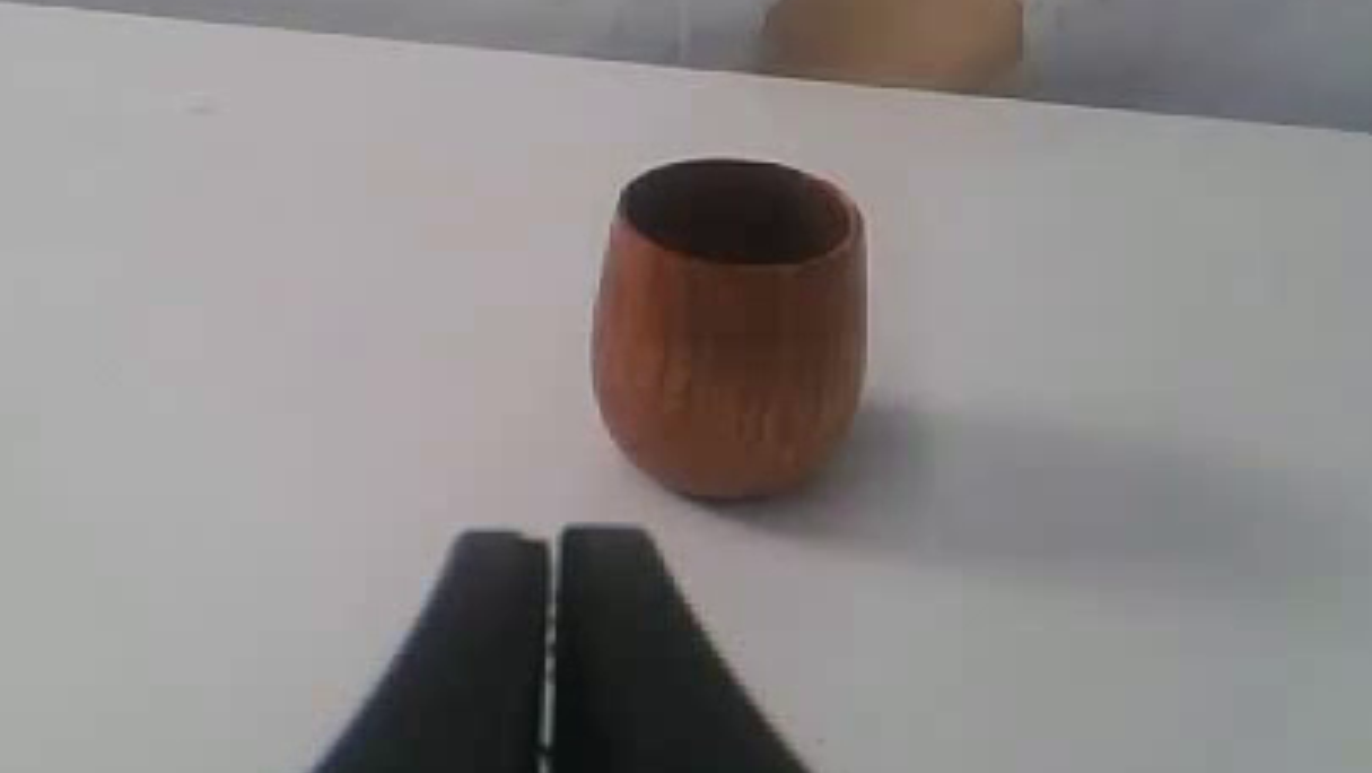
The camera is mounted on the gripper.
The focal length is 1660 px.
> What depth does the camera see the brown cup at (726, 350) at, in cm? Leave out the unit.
42.6
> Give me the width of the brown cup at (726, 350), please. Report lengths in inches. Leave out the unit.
2.8
